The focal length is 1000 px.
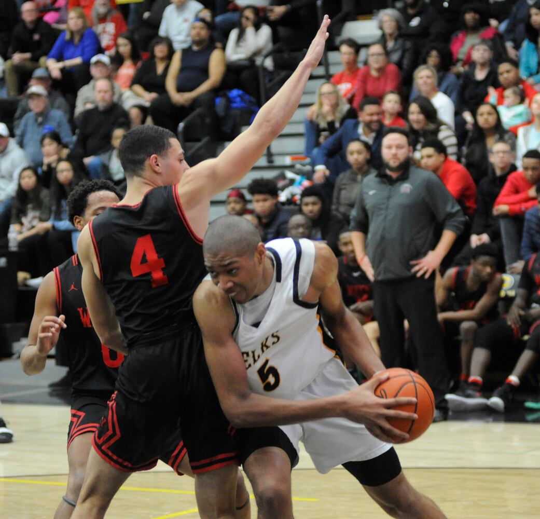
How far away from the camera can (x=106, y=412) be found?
400 centimetres

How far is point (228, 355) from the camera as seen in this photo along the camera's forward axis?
140 inches

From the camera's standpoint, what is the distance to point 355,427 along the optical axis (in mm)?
3893

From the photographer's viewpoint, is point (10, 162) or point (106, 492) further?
point (10, 162)

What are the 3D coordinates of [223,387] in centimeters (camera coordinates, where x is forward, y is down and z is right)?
(356, 46, -17)

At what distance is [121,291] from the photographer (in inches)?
150

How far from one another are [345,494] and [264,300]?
8.34ft

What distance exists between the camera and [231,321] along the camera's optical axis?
358cm

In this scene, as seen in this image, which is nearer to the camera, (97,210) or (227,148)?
(227,148)

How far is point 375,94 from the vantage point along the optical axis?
1098 cm

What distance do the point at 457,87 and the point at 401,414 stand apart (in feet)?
25.6

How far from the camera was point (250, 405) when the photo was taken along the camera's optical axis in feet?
11.6

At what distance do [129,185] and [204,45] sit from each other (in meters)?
8.77

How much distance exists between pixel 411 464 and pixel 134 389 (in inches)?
128

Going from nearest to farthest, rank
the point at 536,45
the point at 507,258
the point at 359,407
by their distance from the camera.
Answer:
the point at 359,407, the point at 507,258, the point at 536,45

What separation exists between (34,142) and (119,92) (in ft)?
4.81

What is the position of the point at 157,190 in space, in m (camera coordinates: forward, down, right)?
(3.77, -0.26, -0.42)

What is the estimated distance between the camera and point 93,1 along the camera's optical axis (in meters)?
15.2

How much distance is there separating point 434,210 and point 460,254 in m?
1.36

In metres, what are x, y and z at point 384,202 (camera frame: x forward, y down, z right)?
(8.16, -0.46, 0.93)

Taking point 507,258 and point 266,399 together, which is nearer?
point 266,399

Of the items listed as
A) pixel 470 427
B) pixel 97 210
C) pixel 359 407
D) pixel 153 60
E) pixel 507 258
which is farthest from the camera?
pixel 153 60

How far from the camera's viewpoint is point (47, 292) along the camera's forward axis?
4.57 meters
